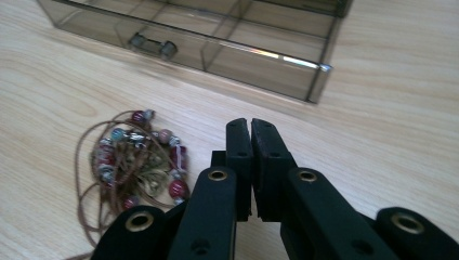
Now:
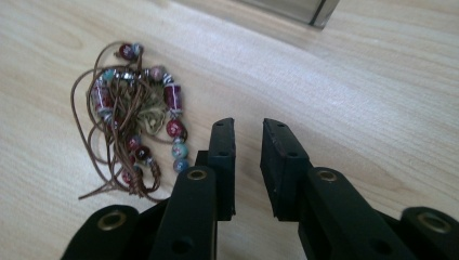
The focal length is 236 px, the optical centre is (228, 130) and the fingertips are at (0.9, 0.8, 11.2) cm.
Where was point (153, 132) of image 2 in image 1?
[153, 194]
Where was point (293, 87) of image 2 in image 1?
[297, 151]
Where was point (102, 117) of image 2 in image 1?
[101, 175]
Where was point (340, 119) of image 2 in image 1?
[344, 180]
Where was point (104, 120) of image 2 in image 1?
[102, 179]
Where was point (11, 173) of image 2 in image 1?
out of view
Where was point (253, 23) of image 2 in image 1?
[256, 99]
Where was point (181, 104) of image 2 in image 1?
[185, 165]
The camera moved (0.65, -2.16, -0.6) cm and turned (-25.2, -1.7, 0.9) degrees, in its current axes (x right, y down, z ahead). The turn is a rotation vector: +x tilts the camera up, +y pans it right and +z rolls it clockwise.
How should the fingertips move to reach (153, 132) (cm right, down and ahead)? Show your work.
Same point in image 1: (153, 194)
Lens distortion: small
With the camera's turn undone = (153, 194) rotated by (25.2, 1.7, -0.9) degrees = (162, 89)
Shift in y = 89 − 132 = -43 px
Pixels from centre = 89 − 130 = -41 px
Depth = (focal length × move down − pixels from centre × move ahead) / shift = (236 × (-2.16) − (-41) × (-0.6)) / (-43) = (-509.76 − 24.6) / (-43) = -534.36 / (-43) = 12.4 cm
Right of the camera = (x − centre x) × depth / focal length = (153 − 228) × 12.4 / 236 = -3.9 cm
Down from the camera = (y − centre y) × depth / focal length = (132 − 130) × 12.4 / 236 = 0.1 cm
Offset = (right, down, depth) − fingertips = (-3.9, 0.1, 12.4) − (0.9, 0.8, 11.2) = (-4.8, -0.7, 1.2) cm
Between the fingers? maybe
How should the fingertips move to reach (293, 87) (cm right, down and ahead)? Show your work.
Same point in image 1: (297, 151)
Lens distortion: small
With the camera's turn undone = (297, 151) rotated by (25.2, 1.7, -0.9) degrees = (309, 42)
Shift in y = 42 − 87 = -45 px
Pixels from centre = 42 − 130 = -88 px
Depth = (focal length × move down − pixels from centre × move ahead) / shift = (236 × (-2.16) − (-88) × (-0.6)) / (-45) = (-509.76 − 52.8) / (-45) = -562.56 / (-45) = 12.5 cm
Right of the camera = (x − centre x) × depth / focal length = (293 − 228) × 12.5 / 236 = 3.4 cm
Down from the camera = (y − centre y) × depth / focal length = (87 − 130) × 12.5 / 236 = -2.3 cm
Offset = (right, down, depth) − fingertips = (3.4, -2.3, 12.5) − (0.9, 0.8, 11.2) = (2.5, -3.1, 1.3) cm
Between the fingers? no
